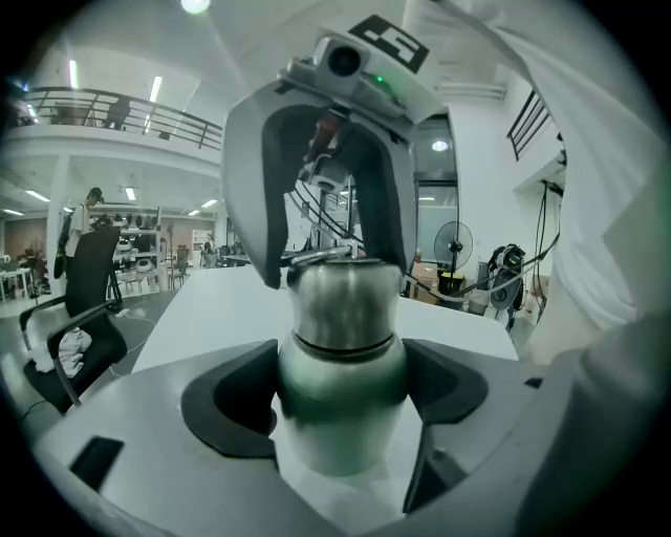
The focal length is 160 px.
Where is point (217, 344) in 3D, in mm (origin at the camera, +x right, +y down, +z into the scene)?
(-188, 121, 197)

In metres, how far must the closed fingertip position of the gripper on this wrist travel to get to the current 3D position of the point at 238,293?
0.471

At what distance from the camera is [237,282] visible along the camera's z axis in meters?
0.570

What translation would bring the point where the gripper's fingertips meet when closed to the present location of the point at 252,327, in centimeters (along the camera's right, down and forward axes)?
(-16.8, 6.0, 15.2)

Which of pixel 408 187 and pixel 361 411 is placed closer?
pixel 361 411

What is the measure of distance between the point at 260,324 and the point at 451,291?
3.344 meters

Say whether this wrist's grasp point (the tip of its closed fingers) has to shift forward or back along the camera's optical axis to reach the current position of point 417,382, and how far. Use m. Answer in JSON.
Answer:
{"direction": "back", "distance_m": 0.040}

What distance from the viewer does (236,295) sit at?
1.402 feet

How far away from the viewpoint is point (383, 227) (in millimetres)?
91

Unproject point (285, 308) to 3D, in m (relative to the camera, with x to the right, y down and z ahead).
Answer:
(-0.127, 0.102, 0.365)

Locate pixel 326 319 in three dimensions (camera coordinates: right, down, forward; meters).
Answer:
(-0.005, 0.022, 0.065)

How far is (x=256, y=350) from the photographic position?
0.230 feet

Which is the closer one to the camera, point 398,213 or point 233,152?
point 233,152

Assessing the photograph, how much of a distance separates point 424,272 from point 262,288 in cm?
344.5

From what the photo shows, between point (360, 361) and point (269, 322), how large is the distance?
276 millimetres

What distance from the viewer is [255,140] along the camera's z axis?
2.04 inches

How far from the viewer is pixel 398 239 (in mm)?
84

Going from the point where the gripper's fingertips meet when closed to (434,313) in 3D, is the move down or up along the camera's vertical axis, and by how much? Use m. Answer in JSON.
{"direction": "down", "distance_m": 0.059}

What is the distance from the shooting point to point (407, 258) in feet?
0.275

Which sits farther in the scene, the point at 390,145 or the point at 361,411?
the point at 390,145

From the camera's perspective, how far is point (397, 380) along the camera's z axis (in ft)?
0.226

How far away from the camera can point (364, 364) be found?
6.6 centimetres

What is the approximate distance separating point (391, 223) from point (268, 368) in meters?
0.105

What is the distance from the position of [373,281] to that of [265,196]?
55mm

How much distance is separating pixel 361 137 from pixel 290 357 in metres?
0.131
